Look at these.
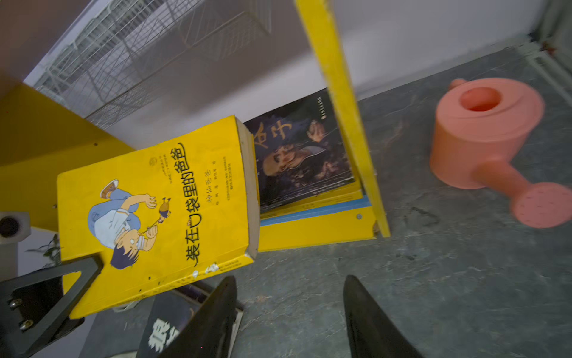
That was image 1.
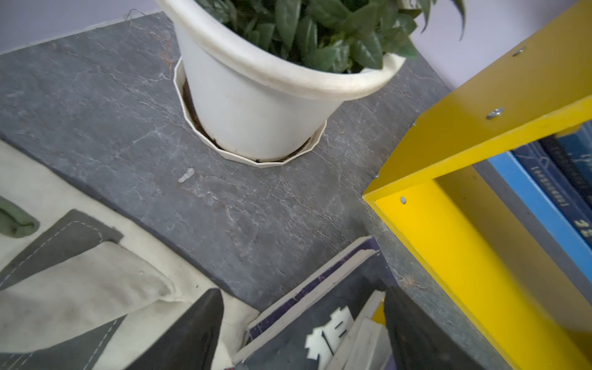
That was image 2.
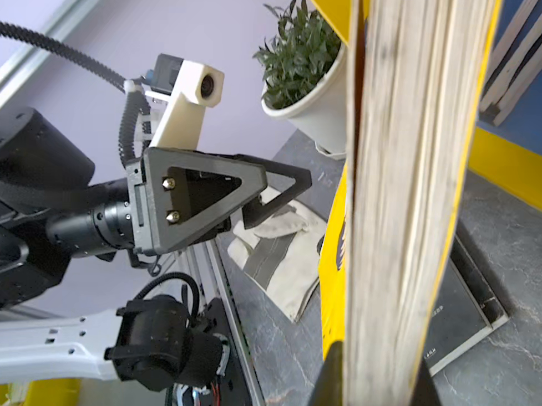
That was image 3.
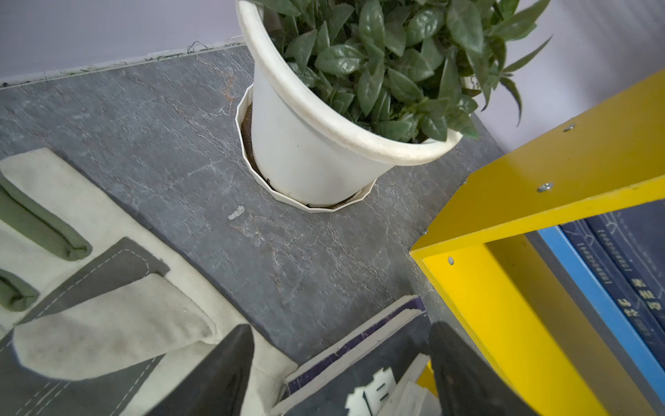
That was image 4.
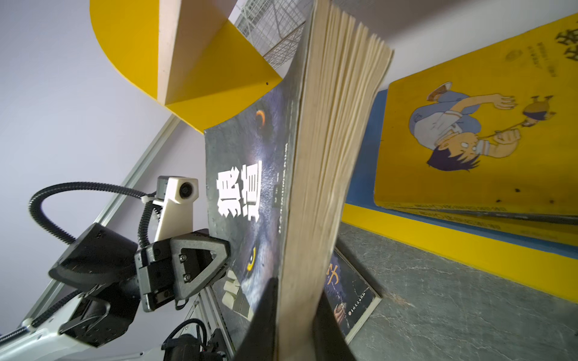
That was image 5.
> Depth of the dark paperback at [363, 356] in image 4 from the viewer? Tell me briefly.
Roughly 183 mm from the viewpoint.
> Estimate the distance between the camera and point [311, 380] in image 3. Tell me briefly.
473 mm, roughly.
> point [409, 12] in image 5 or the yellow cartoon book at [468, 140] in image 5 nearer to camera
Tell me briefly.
The yellow cartoon book at [468, 140] in image 5.
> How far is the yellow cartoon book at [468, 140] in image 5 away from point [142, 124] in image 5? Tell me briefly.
approx 757 mm
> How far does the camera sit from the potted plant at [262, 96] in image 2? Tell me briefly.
Roughly 119 mm.
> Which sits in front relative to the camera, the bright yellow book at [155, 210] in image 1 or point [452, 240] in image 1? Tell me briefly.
Closer: the bright yellow book at [155, 210] in image 1
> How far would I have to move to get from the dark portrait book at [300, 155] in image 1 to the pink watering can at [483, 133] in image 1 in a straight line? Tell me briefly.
About 212 mm apart.
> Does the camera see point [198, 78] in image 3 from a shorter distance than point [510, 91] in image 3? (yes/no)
no
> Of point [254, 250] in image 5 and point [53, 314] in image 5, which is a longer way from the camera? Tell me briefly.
Point [53, 314] in image 5, I'd say.
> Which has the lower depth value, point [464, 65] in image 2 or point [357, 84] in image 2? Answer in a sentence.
Point [357, 84] in image 2 is in front.
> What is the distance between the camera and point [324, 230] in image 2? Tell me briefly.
Close to 232 mm.
